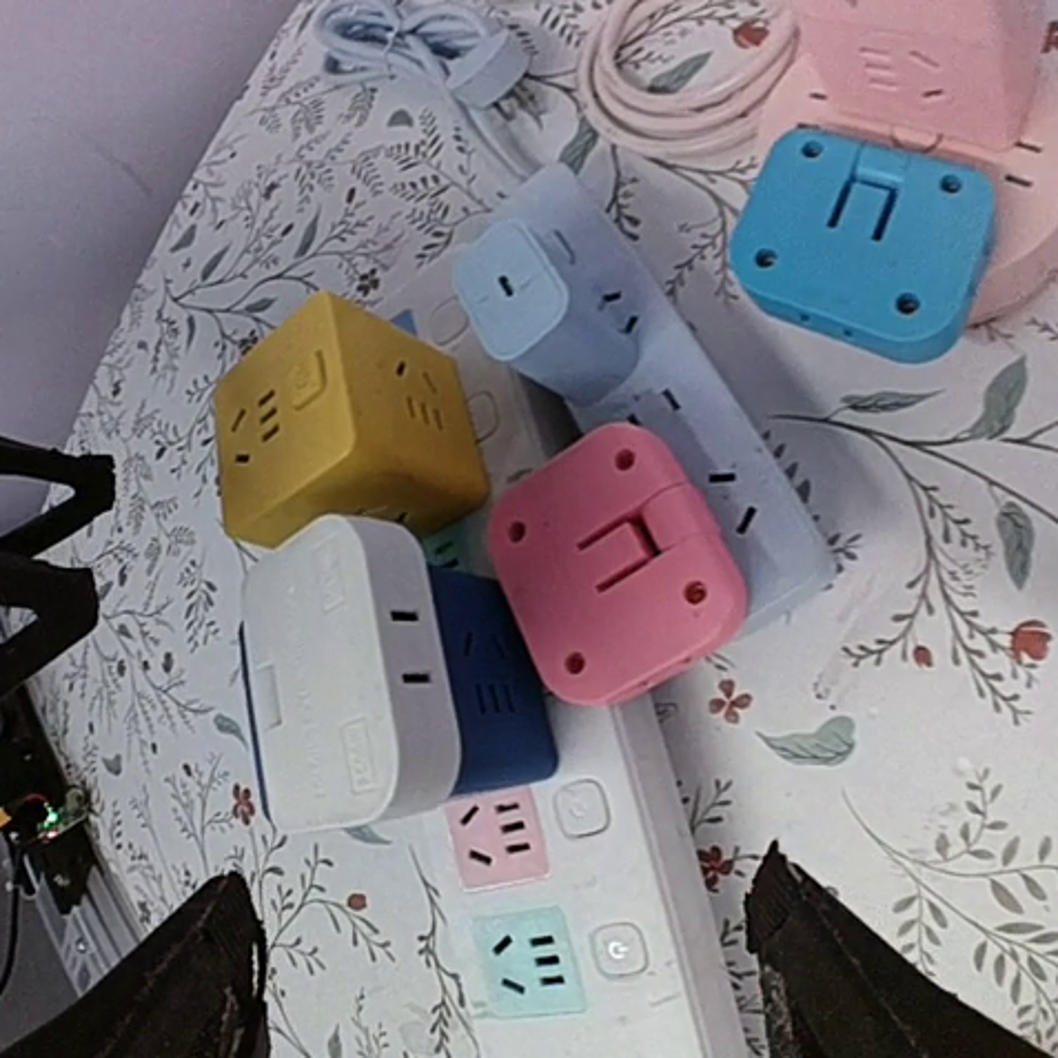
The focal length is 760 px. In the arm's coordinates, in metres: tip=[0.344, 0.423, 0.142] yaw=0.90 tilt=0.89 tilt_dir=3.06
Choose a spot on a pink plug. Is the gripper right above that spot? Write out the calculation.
Pink plug: pixel (626, 588)
Spot straight below the gripper: (764, 803)
Gap right in the picture ≈ -0.020 m
Gap up in the picture ≈ 0.059 m
Picture right, in the arm's axes = (cos(yaw), sin(yaw)) = (cos(0.90), sin(0.90)) = (0.622, 0.783)
Picture up, in the arm's axes = (-sin(yaw), cos(yaw)) = (-0.783, 0.622)
Move = gap right × picture right + gap up × picture up = -0.020 × (0.622, 0.783) + 0.059 × (-0.783, 0.622) = (-0.059, 0.021) m
Goal = tip + move = (0.344, 0.423) + (-0.059, 0.021) = (0.285, 0.444) m
Length of the move = √((-0.059)² + 0.021²) = 0.063 m
Lined up (within 0.02 m)? 0.063 ≥ 0.02, so no
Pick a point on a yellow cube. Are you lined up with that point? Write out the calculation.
Yellow cube: pixel (340, 415)
Spot straight below the gripper: (764, 803)
Gap right in the picture ≈ -0.076 m
Gap up in the picture ≈ 0.106 m
Picture right, in the arm's axes = (cos(yaw), sin(yaw)) = (cos(0.90), sin(0.90)) = (0.622, 0.783)
Picture up, in the arm's axes = (-sin(yaw), cos(yaw)) = (-0.783, 0.622)
Move = gap right × picture right + gap up × picture up = -0.076 × (0.622, 0.783) + 0.106 × (-0.783, 0.622) = (-0.130, 0.006) m
Goal = tip + move = (0.344, 0.423) + (-0.130, 0.006) = (0.214, 0.429) m
Length of the move = √((-0.130)² + 0.006²) = 0.130 m
Lined up (within 0.02 m)? 0.130 ≥ 0.02, so no
